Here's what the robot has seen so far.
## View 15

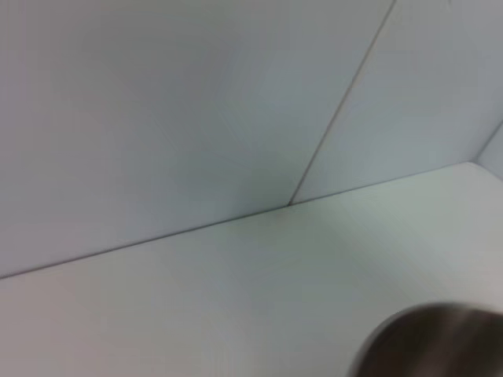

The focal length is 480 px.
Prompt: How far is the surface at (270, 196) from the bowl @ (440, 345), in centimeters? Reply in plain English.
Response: Straight-line distance, the surface at (270, 196) to the bowl @ (440, 345): 18.9 cm.

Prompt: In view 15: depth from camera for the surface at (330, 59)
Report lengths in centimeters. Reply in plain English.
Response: The surface at (330, 59) sits 35.0 cm from the camera.

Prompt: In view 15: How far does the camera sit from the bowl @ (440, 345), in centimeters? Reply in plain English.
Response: From the lens, the bowl @ (440, 345) is about 29.7 cm away.

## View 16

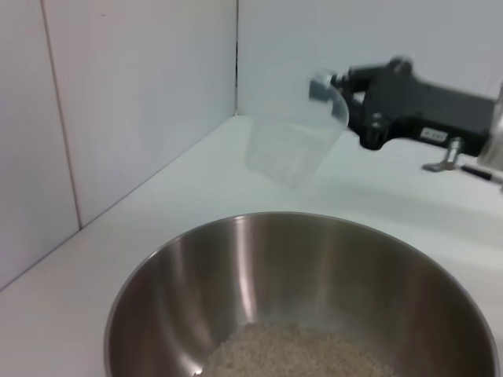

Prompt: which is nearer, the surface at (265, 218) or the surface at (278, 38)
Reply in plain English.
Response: In this photo, of the surface at (265, 218) and the surface at (278, 38), the one closer to the camera is the surface at (265, 218).

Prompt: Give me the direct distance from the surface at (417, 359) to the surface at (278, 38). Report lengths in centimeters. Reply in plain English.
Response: The surface at (417, 359) and the surface at (278, 38) sit about 55.1 cm from each other.

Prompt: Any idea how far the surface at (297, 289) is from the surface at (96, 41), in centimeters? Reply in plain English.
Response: Taking depth into account, the surface at (297, 289) and the surface at (96, 41) are 30.7 cm apart.

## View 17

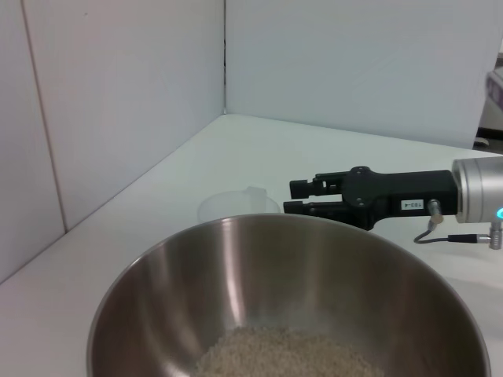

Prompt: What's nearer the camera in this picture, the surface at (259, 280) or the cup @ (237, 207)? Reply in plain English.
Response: In this photo, of the surface at (259, 280) and the cup @ (237, 207), the one closer to the camera is the surface at (259, 280).

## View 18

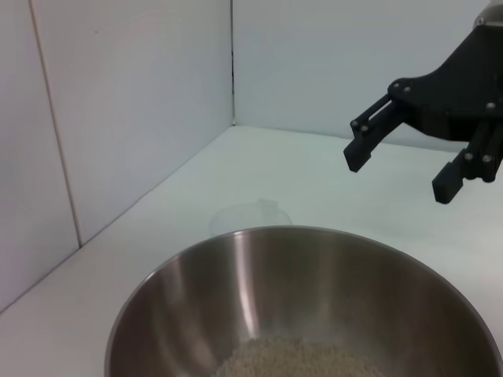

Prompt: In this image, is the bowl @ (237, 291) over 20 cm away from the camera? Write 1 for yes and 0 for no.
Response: 1

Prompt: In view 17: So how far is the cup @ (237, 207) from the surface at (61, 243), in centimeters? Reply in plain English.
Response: The distance of the cup @ (237, 207) from the surface at (61, 243) is about 19.1 cm.

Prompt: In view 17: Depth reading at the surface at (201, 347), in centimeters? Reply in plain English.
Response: The range from the camera to the surface at (201, 347) is 36.3 cm.

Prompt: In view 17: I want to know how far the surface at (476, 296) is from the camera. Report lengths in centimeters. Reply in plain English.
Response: The z-distance from the camera to the surface at (476, 296) is 43.1 cm.

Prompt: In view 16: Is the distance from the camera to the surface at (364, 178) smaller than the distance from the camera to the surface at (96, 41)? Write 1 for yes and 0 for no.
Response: 0

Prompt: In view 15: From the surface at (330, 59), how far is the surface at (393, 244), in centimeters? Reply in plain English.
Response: From the surface at (330, 59) to the surface at (393, 244) it is 21.2 cm.

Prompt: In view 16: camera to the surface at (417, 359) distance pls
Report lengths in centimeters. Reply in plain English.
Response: The image puts the surface at (417, 359) at a depth of 33.8 cm.

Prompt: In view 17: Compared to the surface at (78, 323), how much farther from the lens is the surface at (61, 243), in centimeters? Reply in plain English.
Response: Behind the surface at (78, 323), at a greater camera distance, sits the surface at (61, 243), by 9.2 cm.

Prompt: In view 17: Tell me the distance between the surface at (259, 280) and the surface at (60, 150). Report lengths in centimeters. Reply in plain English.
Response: Measured in 3D, the distance from the surface at (259, 280) to the surface at (60, 150) is 23.7 cm.

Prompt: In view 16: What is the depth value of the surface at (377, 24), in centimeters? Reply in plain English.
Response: The surface at (377, 24) sits 68.3 cm from the camera.

